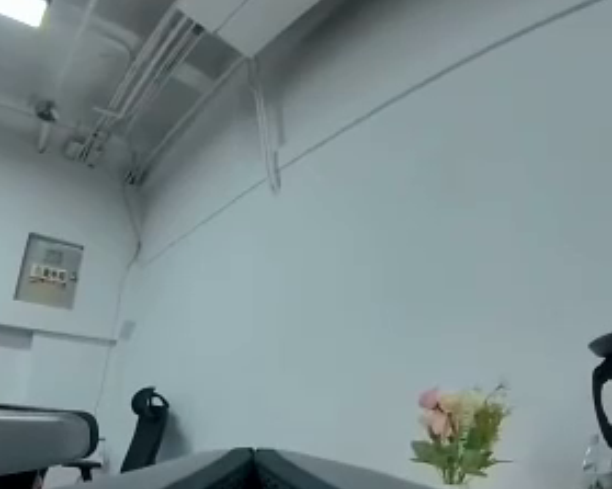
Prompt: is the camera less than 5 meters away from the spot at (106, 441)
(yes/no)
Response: Yes

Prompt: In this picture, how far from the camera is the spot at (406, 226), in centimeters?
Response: 108.8 centimeters or so.

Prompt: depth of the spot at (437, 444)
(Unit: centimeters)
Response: It's about 42.6 centimeters away.

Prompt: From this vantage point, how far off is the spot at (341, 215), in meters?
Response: Close to 1.292 meters.

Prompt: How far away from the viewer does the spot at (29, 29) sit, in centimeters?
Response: The depth is 167.2 centimeters.

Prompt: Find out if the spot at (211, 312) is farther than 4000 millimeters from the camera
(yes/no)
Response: No

